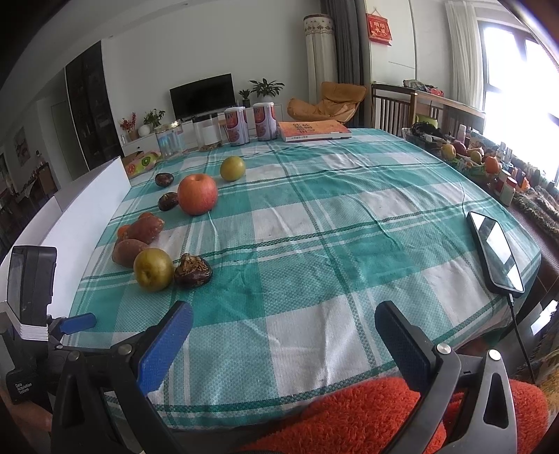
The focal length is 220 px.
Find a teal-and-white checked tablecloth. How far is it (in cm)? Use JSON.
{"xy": [314, 244], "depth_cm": 25.1}
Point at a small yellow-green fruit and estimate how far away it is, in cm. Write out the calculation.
Location: (232, 168)
Opposite edges: (219, 168), (245, 168)
Size in the image = 245 - 219 = 26 px
Physical size: about 4.9 cm
Depth = focal length * physical size / size in the image = 220 * 4.9 / 26 = 41.5 cm
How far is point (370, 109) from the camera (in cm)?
198.9
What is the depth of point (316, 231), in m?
0.269
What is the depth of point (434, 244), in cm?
22.8
